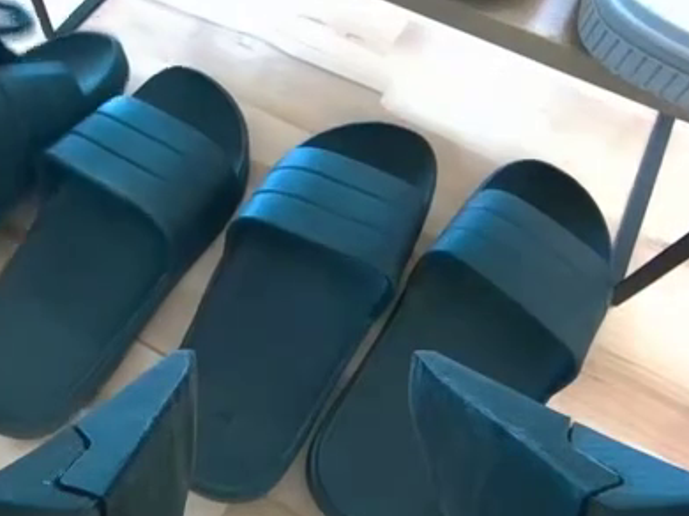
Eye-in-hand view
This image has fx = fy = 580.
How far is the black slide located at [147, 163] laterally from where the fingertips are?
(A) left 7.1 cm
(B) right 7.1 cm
A
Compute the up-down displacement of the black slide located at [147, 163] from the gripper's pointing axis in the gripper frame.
Up 0.7 cm
